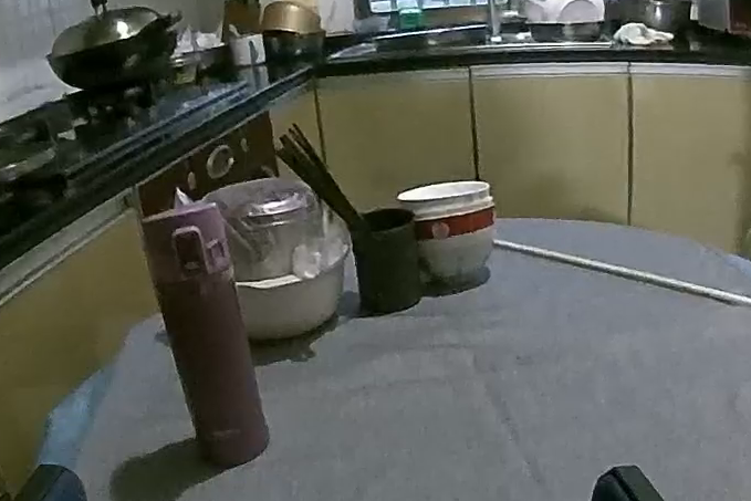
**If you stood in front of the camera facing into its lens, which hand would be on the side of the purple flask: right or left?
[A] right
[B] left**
A

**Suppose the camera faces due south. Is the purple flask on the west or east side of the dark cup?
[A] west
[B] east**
B

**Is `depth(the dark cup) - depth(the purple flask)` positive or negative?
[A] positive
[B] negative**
A

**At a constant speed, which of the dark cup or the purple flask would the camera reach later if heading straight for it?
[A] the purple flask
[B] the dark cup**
B

